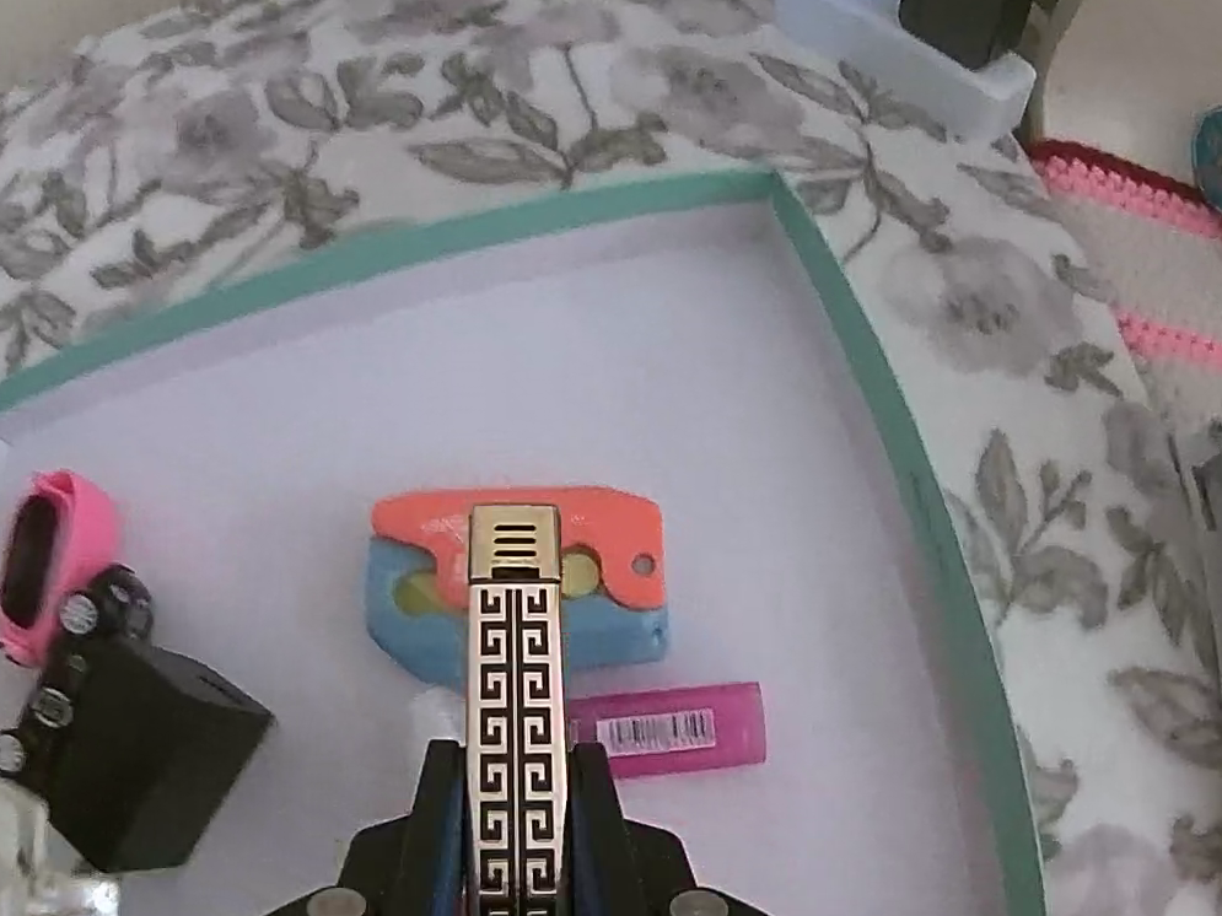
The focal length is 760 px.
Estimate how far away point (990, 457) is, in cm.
18.4
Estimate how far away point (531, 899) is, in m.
0.099
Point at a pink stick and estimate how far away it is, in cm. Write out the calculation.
Position in the image: (666, 728)
Opposite edges: (665, 689), (672, 774)
Span in the image = sqrt((672 - 665)^2 + (774 - 689)^2) = 85 px
Actual span ≈ 1.9 cm
Distance = focal length * actual span / span in the image = 760 * 1.9 / 85 = 17.0 cm
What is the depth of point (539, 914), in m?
0.099
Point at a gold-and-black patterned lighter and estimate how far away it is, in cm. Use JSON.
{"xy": [516, 720], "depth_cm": 10.9}
